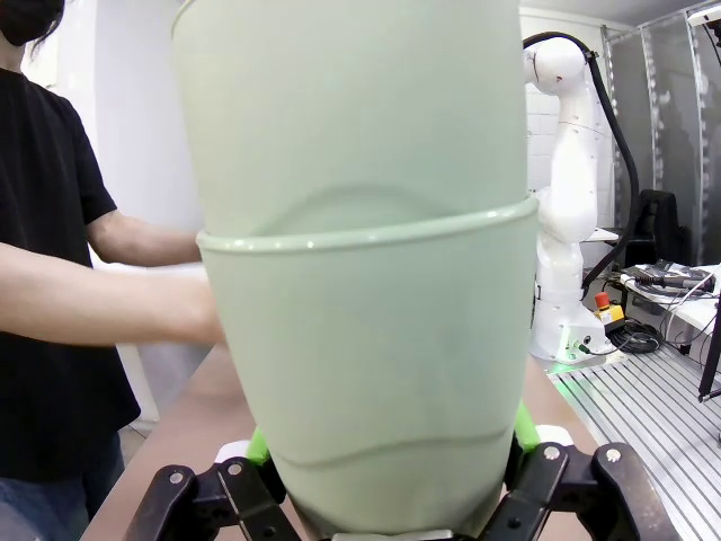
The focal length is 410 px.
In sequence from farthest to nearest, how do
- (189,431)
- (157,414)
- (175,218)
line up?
(175,218) → (157,414) → (189,431)

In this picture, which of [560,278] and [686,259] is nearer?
[560,278]

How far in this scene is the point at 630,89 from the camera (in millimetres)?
2973

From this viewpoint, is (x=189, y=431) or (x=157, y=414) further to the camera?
(x=157, y=414)

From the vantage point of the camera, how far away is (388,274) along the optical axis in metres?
0.07

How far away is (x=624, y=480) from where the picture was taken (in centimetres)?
7.3

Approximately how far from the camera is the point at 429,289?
0.07m

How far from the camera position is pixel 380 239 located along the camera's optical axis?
6.4 cm

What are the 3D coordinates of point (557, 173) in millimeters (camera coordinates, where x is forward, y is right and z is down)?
(767, 402, -223)

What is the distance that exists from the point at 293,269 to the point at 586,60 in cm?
88.2

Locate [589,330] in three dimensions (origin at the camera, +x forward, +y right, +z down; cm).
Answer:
(85.9, 53.3, 11.9)

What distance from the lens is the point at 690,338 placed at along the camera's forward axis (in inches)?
31.23

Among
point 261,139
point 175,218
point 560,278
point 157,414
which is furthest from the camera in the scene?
point 175,218

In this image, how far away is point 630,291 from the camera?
1.04 meters

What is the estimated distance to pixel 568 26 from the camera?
10.233ft

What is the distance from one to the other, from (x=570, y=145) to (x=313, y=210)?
84.3 cm

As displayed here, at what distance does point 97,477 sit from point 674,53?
163.57 inches

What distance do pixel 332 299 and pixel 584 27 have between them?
454.1cm

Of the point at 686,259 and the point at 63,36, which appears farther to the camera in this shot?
the point at 686,259

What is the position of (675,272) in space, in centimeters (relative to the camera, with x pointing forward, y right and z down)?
(101.1, 96.8, -2.5)

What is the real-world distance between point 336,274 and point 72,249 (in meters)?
0.68

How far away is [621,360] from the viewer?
2.744 feet

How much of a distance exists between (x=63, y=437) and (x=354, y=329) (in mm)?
676
